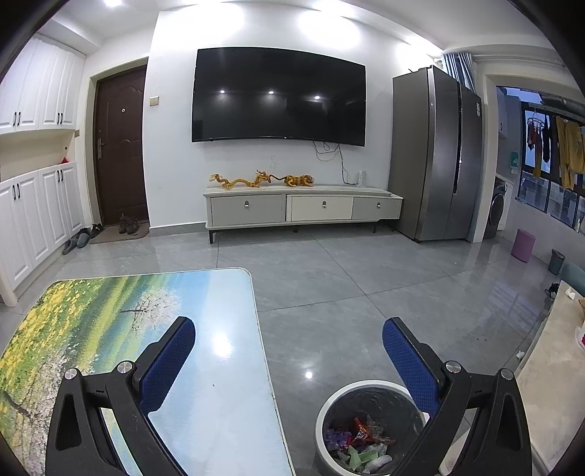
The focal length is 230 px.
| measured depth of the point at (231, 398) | 21 cm |
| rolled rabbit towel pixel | Can't see any rolled rabbit towel |
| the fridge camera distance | 154 cm |
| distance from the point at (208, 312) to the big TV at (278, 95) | 187 cm |
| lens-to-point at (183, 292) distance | 39 cm |
